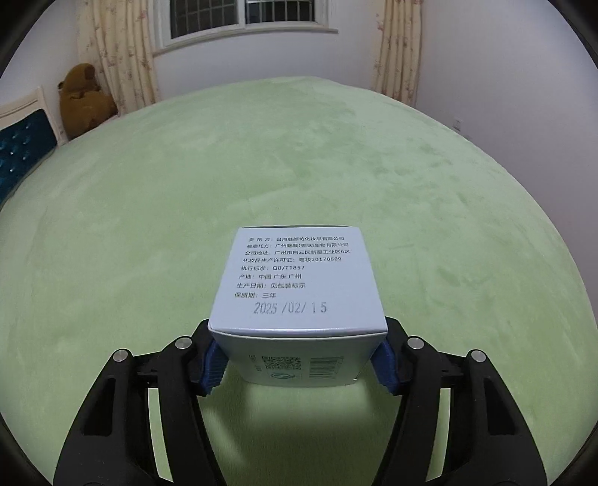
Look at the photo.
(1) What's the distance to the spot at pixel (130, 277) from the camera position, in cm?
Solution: 15.3 cm.
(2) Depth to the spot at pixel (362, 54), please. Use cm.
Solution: 142.1 cm.
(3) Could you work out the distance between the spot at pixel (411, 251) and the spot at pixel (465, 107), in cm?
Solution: 177.1 cm.
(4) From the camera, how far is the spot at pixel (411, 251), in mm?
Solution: 168 mm.
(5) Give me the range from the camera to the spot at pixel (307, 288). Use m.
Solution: 0.086 m.
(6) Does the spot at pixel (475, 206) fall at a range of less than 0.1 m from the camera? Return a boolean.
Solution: False
